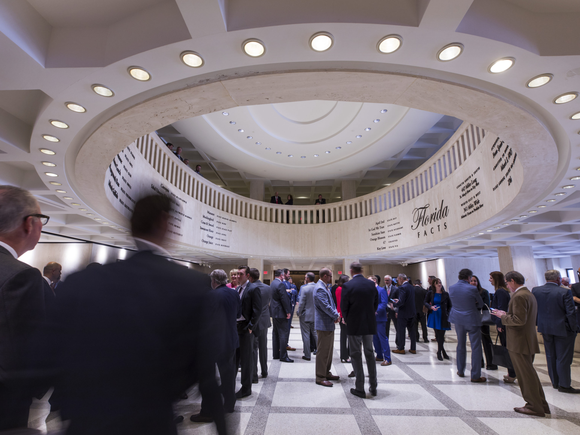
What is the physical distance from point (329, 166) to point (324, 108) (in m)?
3.63

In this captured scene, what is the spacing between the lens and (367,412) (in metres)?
3.32

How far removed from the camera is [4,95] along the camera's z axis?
337 centimetres

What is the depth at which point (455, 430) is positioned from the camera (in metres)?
2.90

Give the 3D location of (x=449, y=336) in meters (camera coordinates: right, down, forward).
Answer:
(4.43, 3.29, 8.22)

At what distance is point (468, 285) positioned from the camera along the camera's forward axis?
453cm

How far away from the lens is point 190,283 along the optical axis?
1031 millimetres

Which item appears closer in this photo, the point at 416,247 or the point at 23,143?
the point at 23,143

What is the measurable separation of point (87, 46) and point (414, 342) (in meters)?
6.99

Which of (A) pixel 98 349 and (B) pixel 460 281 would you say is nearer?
(A) pixel 98 349

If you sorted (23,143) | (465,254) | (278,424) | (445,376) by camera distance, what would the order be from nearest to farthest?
1. (278,424)
2. (23,143)
3. (445,376)
4. (465,254)

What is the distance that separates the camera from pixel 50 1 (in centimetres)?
239

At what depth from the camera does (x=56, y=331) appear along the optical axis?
0.88 meters

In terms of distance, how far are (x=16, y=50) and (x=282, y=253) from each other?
10.6m

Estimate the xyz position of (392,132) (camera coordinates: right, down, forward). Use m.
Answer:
(3.36, -2.77, 9.73)

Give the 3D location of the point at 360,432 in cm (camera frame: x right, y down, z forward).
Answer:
(68, 207, 289)

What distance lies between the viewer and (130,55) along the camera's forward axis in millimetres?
2331

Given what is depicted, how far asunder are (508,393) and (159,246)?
476 cm

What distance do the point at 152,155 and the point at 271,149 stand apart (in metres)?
4.56

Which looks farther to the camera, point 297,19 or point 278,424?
point 278,424

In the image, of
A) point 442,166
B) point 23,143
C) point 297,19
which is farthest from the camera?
point 442,166

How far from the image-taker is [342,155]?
11.5 metres

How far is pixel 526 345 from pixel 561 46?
9.84ft
